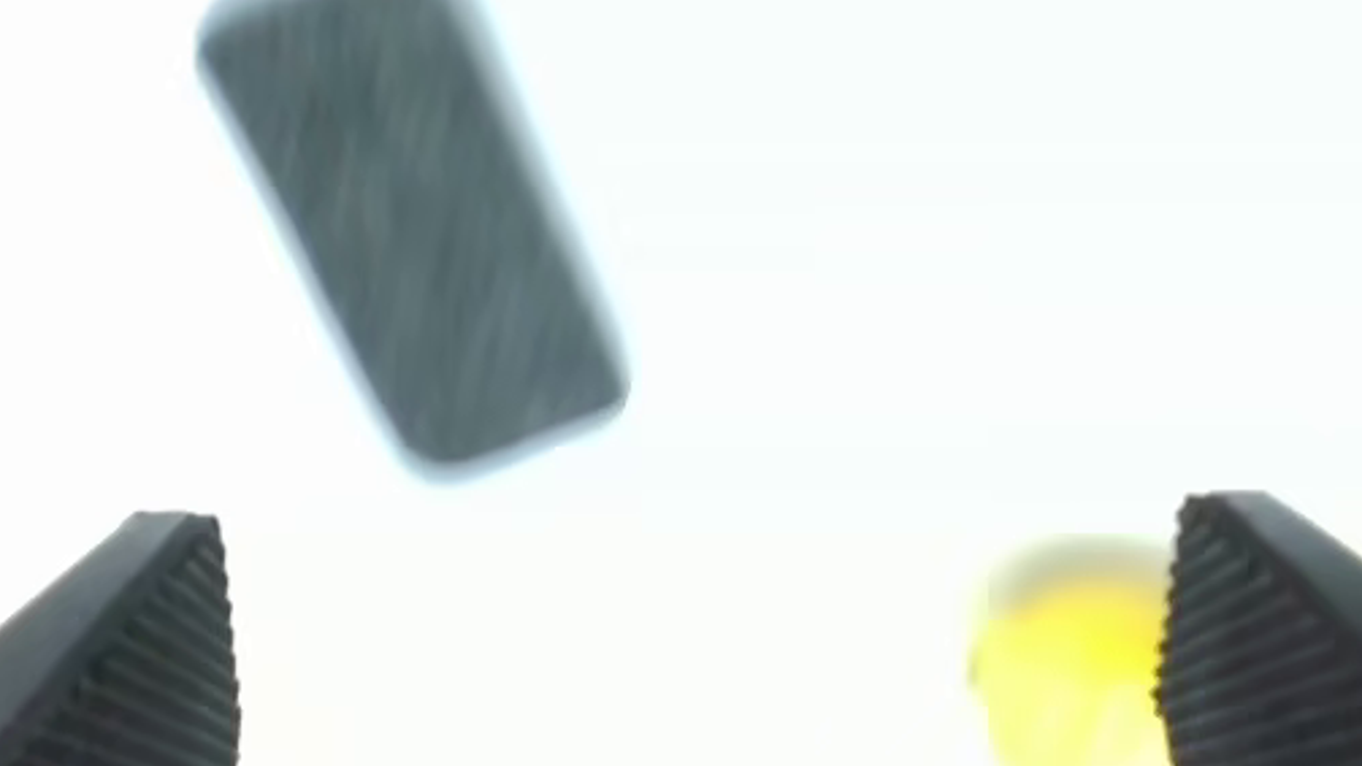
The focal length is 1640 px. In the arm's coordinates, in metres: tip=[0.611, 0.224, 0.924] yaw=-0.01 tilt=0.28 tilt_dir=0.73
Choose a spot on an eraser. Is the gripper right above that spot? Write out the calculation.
Eraser: at (412, 198)
Where the gripper would land: (460, 97)
Gap right in the picture: about -0.009 m
Gap up in the picture: about -0.019 m
Picture right, in the arm's axes = (cos(yaw), sin(yaw)) = (cos(-0.01), sin(-0.01)) = (1.000, -0.010)
Picture up, in the arm's axes = (-sin(yaw), cos(yaw)) = (0.010, 1.000)
Move = gap right * picture right + gap up * picture up = -0.009 * (1.000, -0.010) + (-0.019) * (0.010, 1.000) = (-0.009, -0.019) m
Target = tip + move = (0.611, 0.224) + (-0.009, -0.019) = (0.602, 0.205) m
Length of the move = sqrt((-0.009)^2 + (-0.019)^2) = 0.021 m
Lined up (within 0.02 m)? 0.021 >= 0.02, so no
